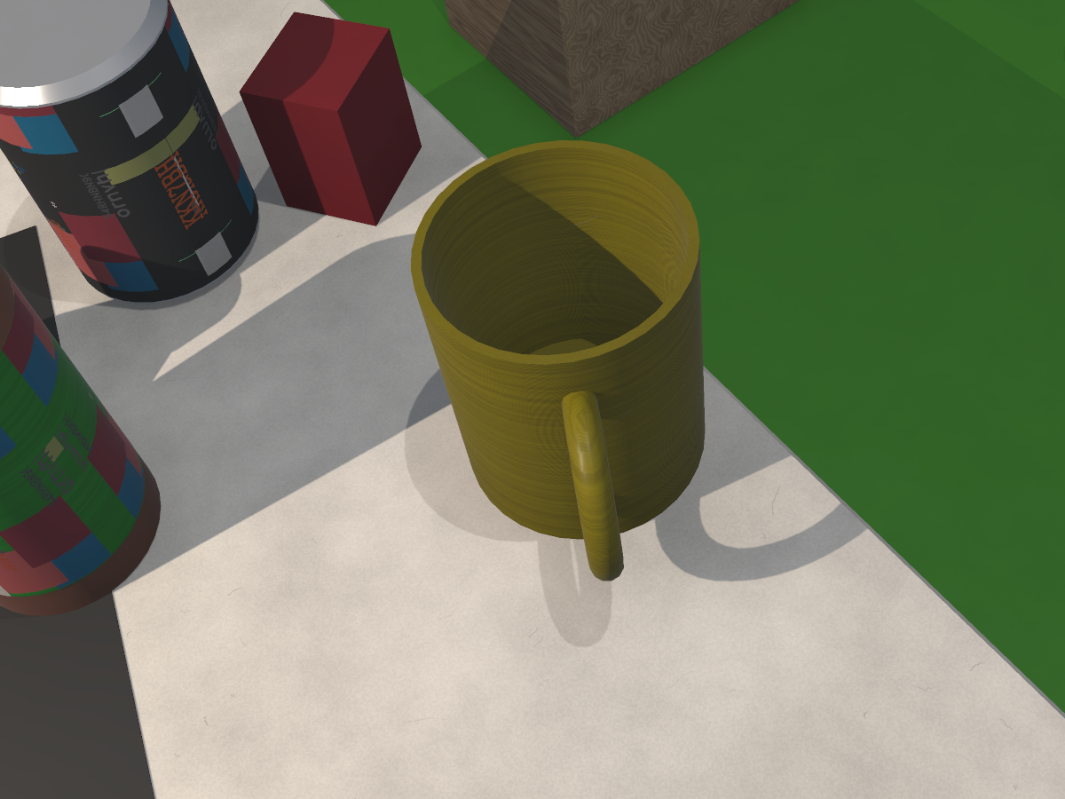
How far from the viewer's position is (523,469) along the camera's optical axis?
1.277 feet

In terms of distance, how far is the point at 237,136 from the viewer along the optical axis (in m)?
0.545

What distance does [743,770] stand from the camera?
372 millimetres

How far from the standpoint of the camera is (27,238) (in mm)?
526

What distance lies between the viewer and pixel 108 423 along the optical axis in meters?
0.412

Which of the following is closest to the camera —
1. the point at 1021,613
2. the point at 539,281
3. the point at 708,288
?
the point at 539,281

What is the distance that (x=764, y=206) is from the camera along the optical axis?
151.4cm

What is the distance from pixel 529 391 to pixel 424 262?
5.1 centimetres

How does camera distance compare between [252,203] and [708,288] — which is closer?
[252,203]

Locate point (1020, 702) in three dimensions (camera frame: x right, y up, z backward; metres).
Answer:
(0.140, -0.087, -0.373)

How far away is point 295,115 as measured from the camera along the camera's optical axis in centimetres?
46.8

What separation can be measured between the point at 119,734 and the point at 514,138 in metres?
1.303

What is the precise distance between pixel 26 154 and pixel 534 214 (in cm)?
17.3

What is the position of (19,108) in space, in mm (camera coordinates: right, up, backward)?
(-163, 92, -411)

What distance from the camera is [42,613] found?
1.401 feet

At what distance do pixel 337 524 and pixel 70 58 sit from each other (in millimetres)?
173

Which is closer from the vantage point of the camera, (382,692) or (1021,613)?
(382,692)

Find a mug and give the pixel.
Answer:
[561, 288]
